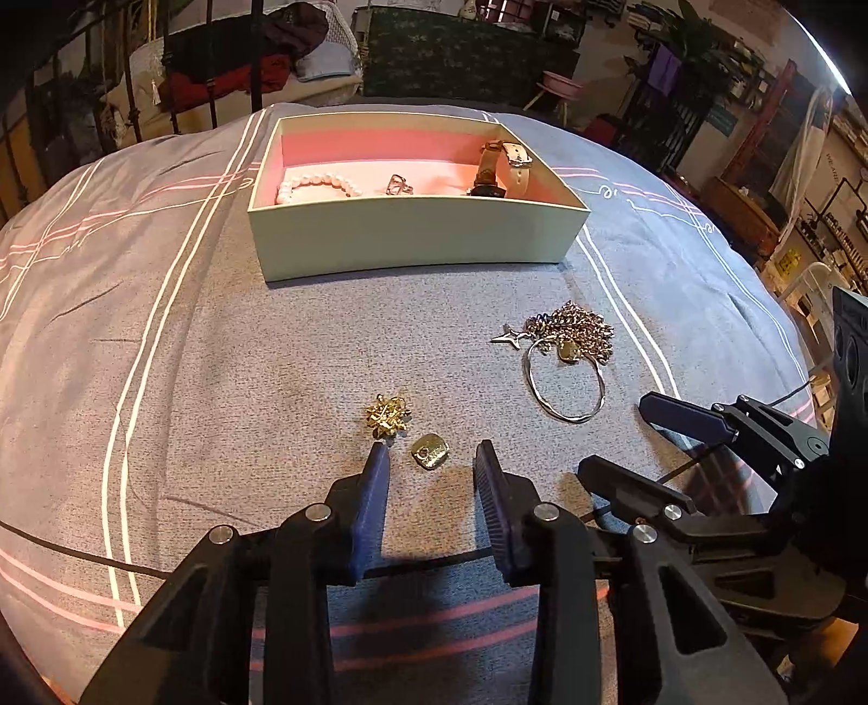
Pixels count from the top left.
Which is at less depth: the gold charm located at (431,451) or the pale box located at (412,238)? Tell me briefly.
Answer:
Looks like the gold charm.
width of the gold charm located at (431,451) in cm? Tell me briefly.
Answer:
It's about 1.5 cm across.
